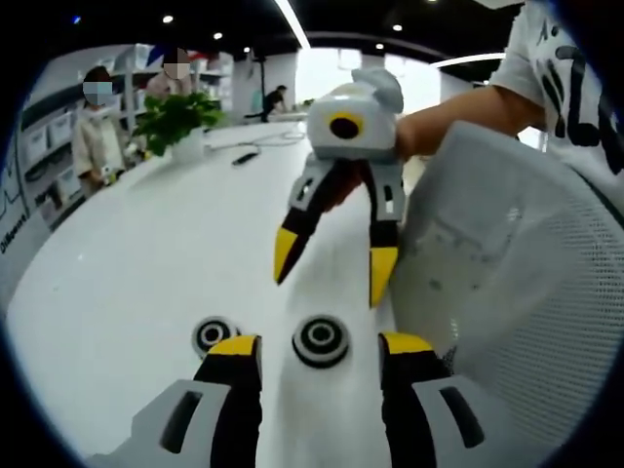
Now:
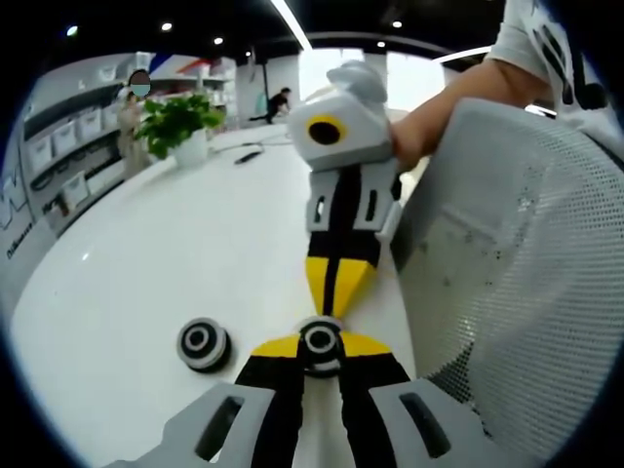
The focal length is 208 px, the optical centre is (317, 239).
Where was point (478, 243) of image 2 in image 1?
[466, 248]
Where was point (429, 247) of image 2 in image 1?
[419, 250]
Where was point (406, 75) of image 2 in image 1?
[402, 76]
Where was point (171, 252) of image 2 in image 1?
[174, 251]
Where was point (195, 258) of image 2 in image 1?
[199, 258]
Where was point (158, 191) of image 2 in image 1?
[156, 188]
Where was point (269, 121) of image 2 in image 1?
[264, 119]
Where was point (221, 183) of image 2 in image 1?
[220, 183]
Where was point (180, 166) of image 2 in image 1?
[178, 163]
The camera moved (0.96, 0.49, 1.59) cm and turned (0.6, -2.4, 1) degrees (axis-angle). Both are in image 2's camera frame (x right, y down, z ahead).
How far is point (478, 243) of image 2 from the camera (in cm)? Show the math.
In image 1: (466, 248)
Lens distortion: too large to triangulate
Depth by eye ≈ 14.7 cm
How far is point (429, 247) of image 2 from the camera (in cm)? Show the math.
In image 1: (419, 250)
Lens distortion: too large to triangulate
Depth by eye ≈ 20.3 cm
